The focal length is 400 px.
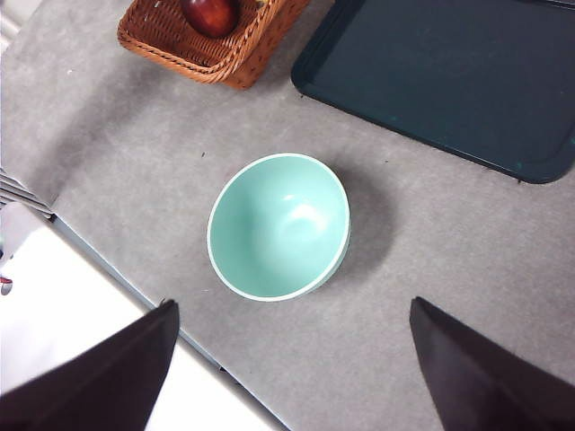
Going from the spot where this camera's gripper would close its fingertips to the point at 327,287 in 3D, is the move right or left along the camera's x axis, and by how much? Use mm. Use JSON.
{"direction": "right", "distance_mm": 27}

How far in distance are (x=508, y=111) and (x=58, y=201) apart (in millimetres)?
495

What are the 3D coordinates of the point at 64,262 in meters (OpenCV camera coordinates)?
(-0.261, 0.055, 0.462)

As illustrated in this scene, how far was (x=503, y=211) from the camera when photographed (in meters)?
0.307

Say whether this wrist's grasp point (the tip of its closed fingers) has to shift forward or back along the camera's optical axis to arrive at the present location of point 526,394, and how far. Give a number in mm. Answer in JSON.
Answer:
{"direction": "back", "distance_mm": 51}

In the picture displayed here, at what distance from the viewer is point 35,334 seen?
0.443 meters

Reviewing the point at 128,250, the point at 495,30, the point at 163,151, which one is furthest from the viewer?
the point at 163,151

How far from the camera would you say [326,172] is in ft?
1.020

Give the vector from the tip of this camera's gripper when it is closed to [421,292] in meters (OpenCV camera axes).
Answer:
(0.096, 0.030, 0.187)

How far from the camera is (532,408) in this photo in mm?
69

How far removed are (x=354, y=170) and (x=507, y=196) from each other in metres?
0.124

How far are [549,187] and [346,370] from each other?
0.672ft

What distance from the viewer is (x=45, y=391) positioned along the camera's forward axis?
7.5cm

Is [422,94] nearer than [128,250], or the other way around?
[422,94]

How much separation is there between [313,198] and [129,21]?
0.311 m

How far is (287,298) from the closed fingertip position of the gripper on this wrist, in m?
0.167

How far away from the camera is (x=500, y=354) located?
0.087m

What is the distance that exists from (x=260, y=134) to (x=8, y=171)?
38.5 centimetres

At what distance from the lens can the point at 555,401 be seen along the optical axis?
70 millimetres

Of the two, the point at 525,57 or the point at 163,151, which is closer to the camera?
the point at 525,57

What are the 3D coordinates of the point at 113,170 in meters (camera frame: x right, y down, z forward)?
(-0.214, -0.053, 0.481)

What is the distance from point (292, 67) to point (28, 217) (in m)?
0.377

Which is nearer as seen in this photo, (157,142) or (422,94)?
(422,94)

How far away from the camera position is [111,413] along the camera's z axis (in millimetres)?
86

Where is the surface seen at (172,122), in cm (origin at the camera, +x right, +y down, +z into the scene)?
(-14.1, -10.7, 47.1)

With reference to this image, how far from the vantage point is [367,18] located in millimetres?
411

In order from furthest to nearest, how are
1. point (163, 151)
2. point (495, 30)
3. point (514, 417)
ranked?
point (163, 151) → point (495, 30) → point (514, 417)
